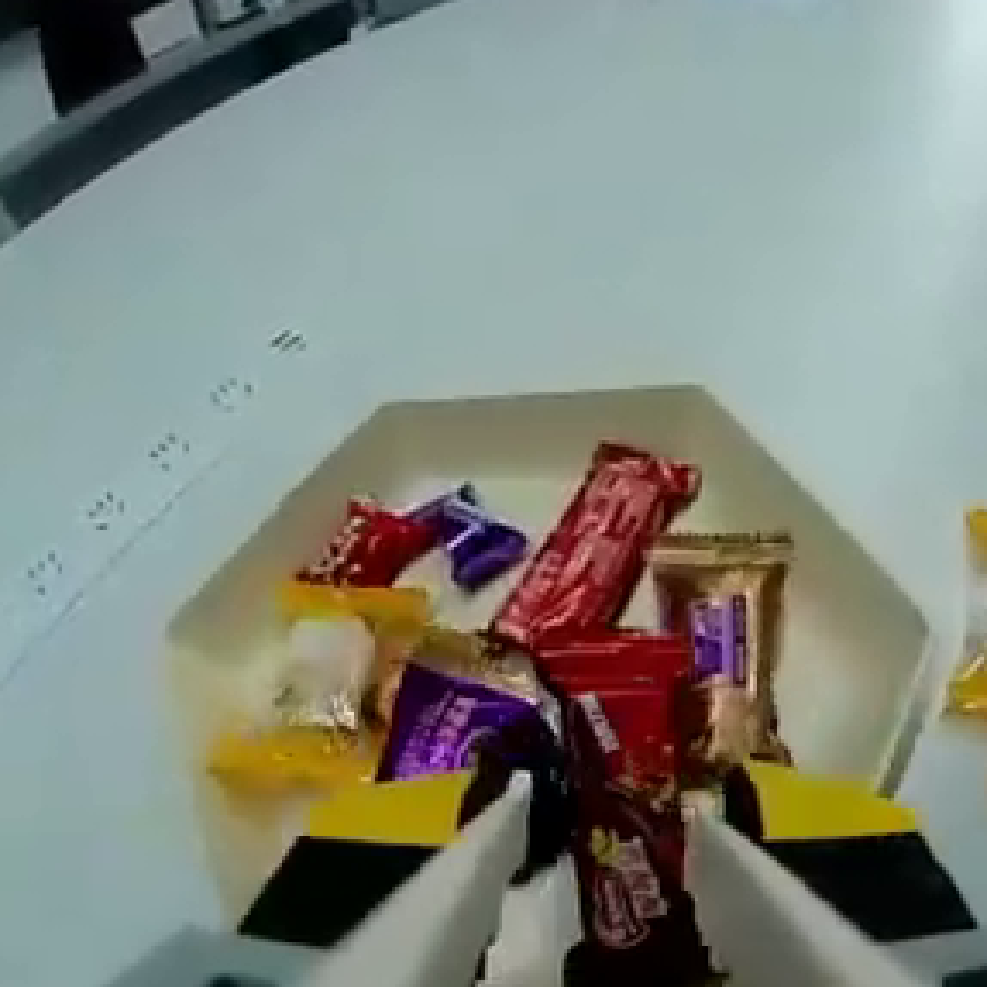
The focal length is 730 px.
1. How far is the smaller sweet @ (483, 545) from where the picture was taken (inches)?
8.8 in
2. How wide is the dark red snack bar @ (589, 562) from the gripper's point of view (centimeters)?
2.8 cm
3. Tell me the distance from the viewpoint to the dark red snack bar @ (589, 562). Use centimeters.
20.7 cm
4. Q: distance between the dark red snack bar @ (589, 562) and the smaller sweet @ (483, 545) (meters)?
0.037 m
